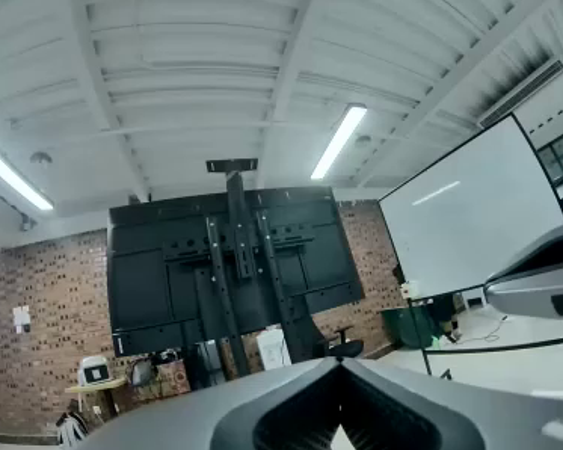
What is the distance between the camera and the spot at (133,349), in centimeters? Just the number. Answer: 81.2
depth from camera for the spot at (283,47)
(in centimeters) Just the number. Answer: 162.3
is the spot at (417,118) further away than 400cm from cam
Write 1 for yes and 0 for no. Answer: 0
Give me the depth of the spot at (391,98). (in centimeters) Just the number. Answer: 221.5
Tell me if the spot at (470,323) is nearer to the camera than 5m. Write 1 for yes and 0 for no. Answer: 1
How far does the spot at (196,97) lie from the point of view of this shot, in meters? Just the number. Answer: 1.940
